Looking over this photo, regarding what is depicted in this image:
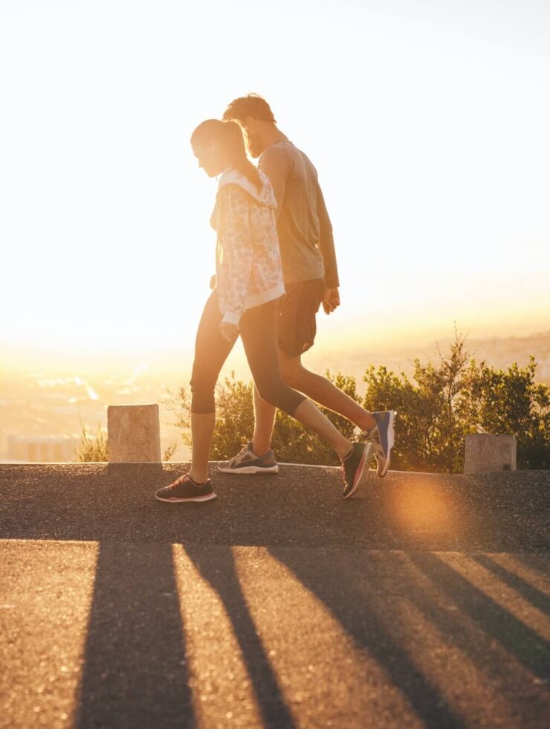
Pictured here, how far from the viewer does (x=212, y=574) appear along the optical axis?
3564mm

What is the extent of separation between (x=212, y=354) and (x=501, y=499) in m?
2.02

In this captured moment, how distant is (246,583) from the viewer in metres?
3.42

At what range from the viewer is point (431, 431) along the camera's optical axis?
9.37 m

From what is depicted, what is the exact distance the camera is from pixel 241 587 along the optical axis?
11.1 feet

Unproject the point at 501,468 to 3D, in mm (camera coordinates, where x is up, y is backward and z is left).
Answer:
(-856, -6672, -1869)

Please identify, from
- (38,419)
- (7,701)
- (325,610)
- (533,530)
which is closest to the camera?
(7,701)

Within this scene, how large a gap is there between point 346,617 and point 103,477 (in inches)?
127

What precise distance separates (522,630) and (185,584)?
1380 mm

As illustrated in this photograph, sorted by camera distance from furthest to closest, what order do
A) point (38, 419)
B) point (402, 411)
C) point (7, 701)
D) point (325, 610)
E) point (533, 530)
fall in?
1. point (38, 419)
2. point (402, 411)
3. point (533, 530)
4. point (325, 610)
5. point (7, 701)

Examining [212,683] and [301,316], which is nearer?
[212,683]

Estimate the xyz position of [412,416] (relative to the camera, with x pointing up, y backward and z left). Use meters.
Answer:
(-0.60, -9.24, -1.57)

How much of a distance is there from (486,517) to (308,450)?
181 inches

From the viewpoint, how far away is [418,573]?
3.50 meters

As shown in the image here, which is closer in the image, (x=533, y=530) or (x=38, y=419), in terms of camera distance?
(x=533, y=530)

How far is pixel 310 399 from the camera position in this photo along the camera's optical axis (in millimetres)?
5371

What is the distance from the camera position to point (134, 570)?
3.64 metres

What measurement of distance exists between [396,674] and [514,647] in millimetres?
470

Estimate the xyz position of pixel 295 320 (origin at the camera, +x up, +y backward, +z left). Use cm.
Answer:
(28, -510, -13)

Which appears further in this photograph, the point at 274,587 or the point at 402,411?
the point at 402,411

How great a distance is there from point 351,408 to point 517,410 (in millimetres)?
4856

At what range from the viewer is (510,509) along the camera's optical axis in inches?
189

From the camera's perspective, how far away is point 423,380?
31.4 feet
